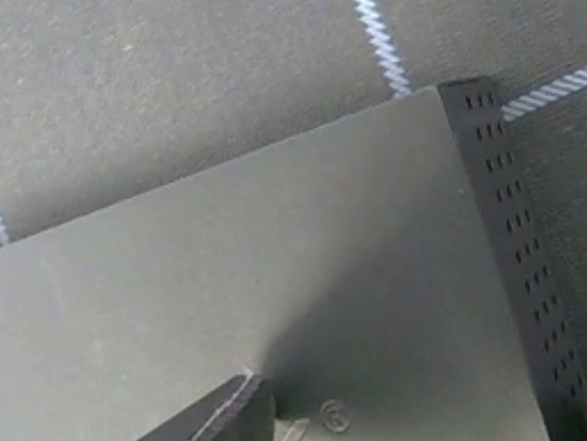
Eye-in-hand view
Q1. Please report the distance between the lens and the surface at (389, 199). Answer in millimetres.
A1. Approximately 134 mm

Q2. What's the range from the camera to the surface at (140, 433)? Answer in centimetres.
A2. Approximately 17 cm

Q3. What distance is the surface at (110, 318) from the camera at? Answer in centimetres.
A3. Approximately 17 cm

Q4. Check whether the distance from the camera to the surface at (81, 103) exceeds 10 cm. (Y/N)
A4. Y

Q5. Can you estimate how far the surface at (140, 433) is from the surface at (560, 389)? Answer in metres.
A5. Approximately 0.08 m

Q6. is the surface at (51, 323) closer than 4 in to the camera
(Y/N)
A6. N

